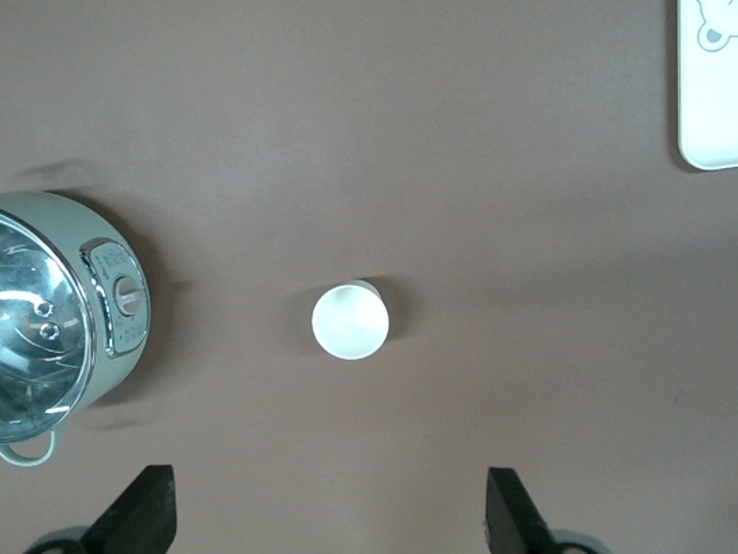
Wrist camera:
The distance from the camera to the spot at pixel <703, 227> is 57.5 cm.
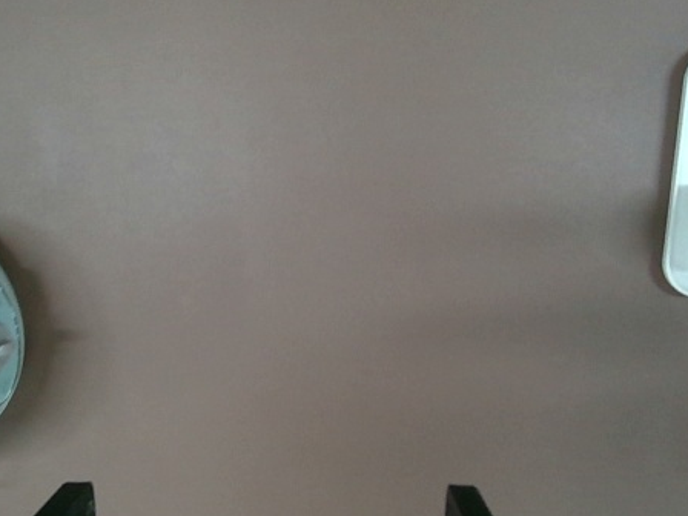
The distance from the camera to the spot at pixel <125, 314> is 56.2 cm.
